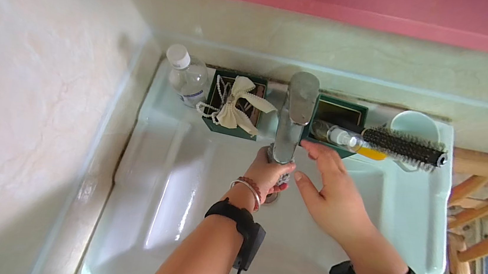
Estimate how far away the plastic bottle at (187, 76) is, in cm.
37.3
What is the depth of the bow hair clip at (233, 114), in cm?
39.2
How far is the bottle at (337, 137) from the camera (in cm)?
38.5
